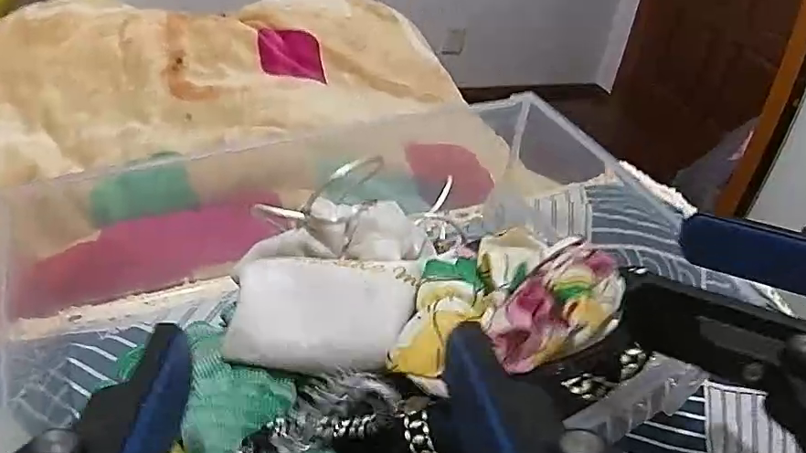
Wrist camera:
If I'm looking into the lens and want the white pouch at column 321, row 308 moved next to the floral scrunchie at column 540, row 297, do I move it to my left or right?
Left
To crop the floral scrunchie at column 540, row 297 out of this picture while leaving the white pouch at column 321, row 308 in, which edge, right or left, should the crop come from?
Right
